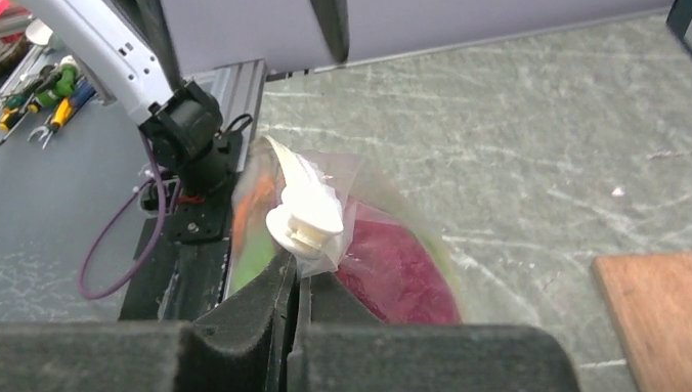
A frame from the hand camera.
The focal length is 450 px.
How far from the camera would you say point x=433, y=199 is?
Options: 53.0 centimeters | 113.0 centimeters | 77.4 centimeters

53.0 centimeters

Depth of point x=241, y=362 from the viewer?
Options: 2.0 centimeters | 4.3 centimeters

4.3 centimeters

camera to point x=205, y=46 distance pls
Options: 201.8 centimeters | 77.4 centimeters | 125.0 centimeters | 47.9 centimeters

77.4 centimeters

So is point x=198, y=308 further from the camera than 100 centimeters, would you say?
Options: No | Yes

No

